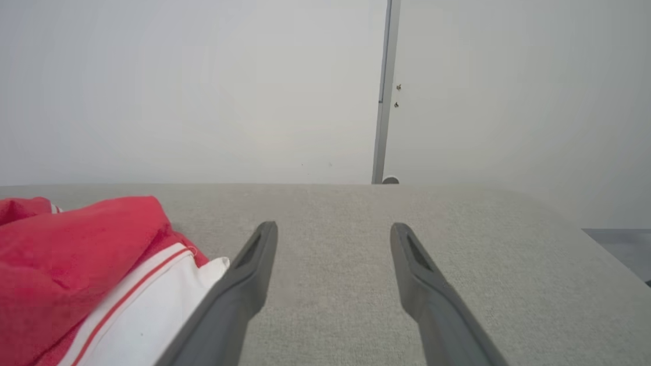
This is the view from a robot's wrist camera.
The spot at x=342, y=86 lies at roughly 0.60 meters from the camera.
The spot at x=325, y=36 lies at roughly 0.56 meters from the camera.
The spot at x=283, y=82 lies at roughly 0.59 meters from the camera.
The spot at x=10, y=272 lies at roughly 0.17 meters from the camera.
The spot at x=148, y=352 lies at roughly 0.18 meters from the camera.
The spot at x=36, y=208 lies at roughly 0.27 meters from the camera.
